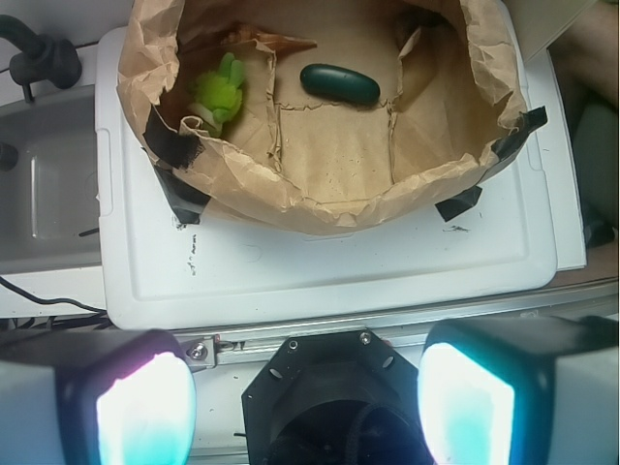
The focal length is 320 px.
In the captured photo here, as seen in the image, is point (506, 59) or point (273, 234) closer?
point (506, 59)

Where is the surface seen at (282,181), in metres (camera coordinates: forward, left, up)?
(0.164, 0.006, 0.029)

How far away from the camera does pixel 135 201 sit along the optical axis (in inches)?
11.39

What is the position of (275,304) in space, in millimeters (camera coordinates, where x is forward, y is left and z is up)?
(280, 17, -59)

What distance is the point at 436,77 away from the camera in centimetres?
28.5

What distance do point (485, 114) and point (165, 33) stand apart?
0.224 m

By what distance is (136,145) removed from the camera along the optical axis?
0.961 ft

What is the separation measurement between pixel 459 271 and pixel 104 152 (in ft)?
1.129

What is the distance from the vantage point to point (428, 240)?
0.281 m

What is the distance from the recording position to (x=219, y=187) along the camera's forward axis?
17.2cm

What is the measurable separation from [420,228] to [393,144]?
7.8cm

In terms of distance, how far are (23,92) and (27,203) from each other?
0.118 metres

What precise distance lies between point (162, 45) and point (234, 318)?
0.212m

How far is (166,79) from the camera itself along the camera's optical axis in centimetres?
18.3

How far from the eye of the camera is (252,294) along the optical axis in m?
0.281

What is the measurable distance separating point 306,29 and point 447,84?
0.462ft

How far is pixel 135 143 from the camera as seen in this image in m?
0.293

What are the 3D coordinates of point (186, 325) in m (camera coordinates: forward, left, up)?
(0.280, 0.096, -0.078)

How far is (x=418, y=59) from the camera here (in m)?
0.276

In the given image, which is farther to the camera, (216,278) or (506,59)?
(216,278)

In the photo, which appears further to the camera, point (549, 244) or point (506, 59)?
point (549, 244)
